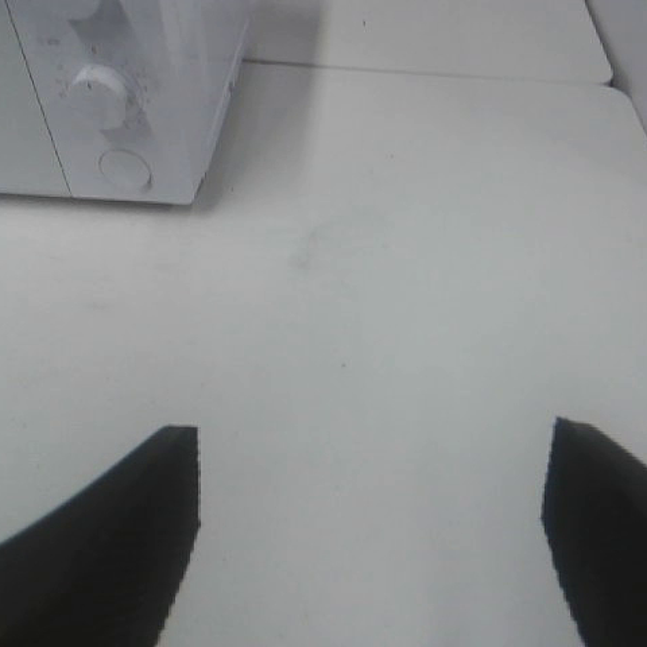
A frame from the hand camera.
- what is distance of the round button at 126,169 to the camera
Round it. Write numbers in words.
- Twenty inches
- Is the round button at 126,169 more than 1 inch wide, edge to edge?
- Yes
